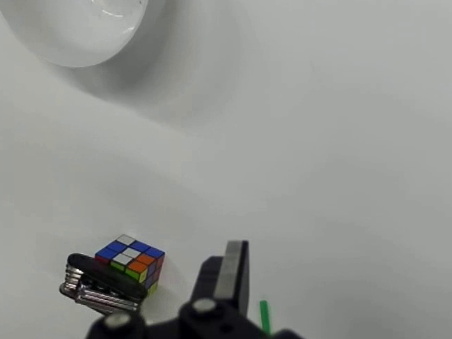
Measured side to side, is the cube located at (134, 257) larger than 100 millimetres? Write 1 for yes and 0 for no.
0
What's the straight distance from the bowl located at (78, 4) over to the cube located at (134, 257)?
251 millimetres
